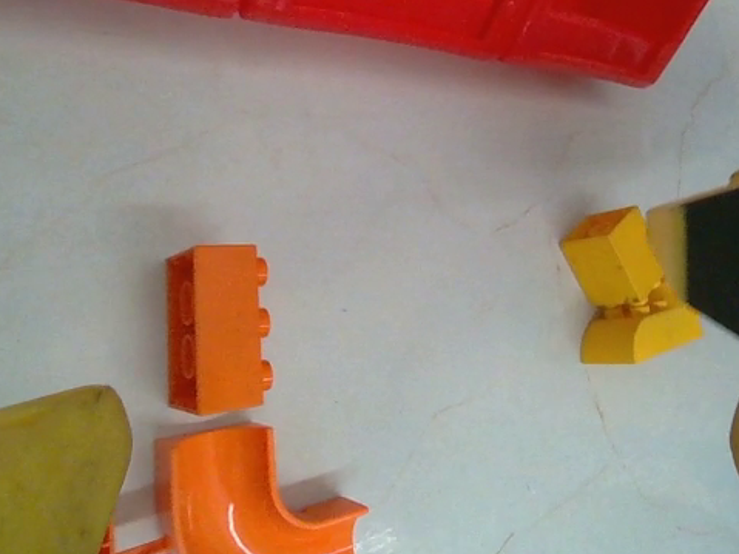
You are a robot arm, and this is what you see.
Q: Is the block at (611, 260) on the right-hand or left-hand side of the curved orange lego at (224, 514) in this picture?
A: right
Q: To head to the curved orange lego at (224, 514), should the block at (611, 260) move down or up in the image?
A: down
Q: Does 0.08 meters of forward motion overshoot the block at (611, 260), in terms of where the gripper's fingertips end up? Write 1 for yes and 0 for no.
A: 0
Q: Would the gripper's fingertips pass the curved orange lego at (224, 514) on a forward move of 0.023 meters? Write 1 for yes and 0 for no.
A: 0
